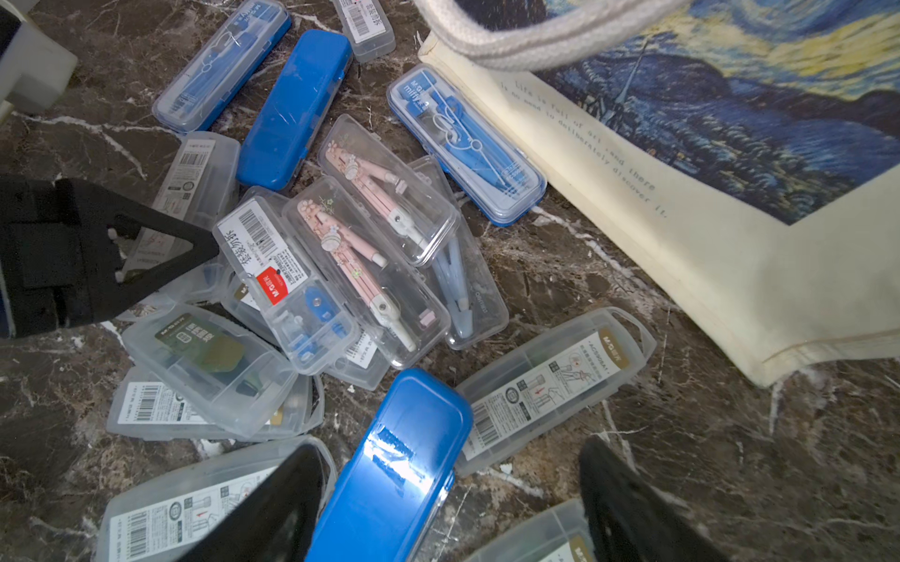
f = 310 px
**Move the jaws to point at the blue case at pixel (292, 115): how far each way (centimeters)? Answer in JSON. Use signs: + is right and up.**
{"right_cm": -13.7, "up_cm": 8.4}

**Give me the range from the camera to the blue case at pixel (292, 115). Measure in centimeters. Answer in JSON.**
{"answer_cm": 27.0}

